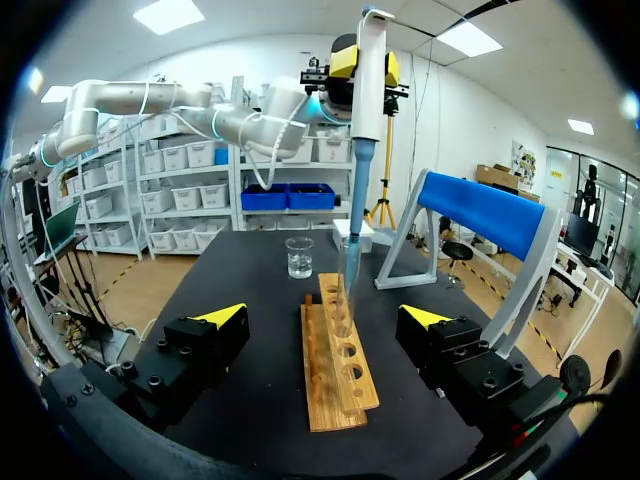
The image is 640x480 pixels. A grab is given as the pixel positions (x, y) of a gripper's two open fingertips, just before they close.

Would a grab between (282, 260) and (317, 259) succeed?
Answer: Yes

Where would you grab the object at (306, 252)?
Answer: [[281, 254], [317, 254]]

